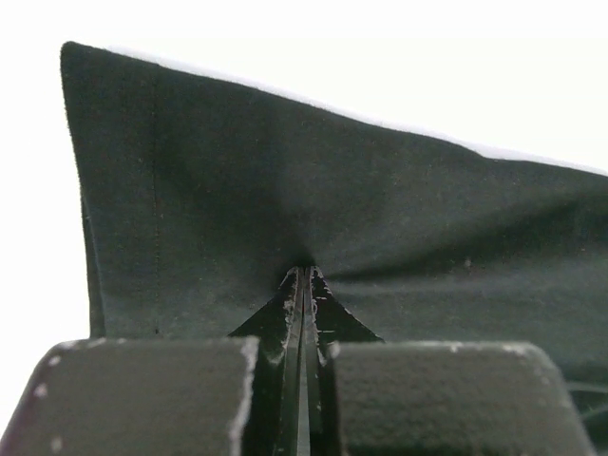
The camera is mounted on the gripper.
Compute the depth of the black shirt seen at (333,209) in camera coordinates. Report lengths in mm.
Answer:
138
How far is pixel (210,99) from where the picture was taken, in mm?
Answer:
116
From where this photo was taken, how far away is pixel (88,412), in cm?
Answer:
3.0
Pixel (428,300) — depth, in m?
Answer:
0.167
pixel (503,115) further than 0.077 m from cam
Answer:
yes
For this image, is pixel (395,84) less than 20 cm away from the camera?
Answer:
yes
